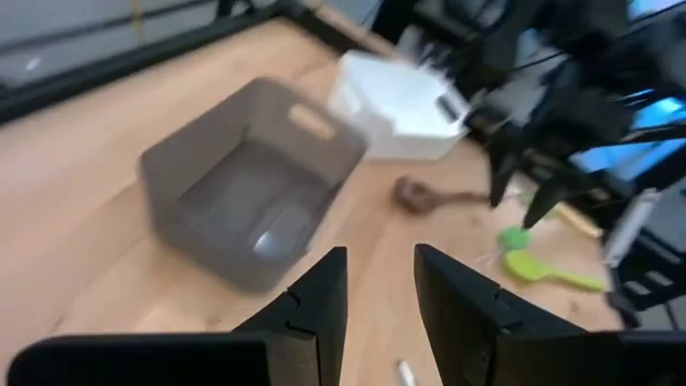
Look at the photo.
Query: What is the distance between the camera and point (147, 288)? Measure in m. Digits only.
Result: 0.265
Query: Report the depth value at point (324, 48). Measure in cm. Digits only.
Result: 64.8
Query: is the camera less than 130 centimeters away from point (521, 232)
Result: Yes
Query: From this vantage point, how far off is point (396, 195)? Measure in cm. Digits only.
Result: 46.3
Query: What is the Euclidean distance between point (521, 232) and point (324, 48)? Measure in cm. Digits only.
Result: 46.7
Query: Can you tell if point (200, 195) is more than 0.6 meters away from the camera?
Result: No
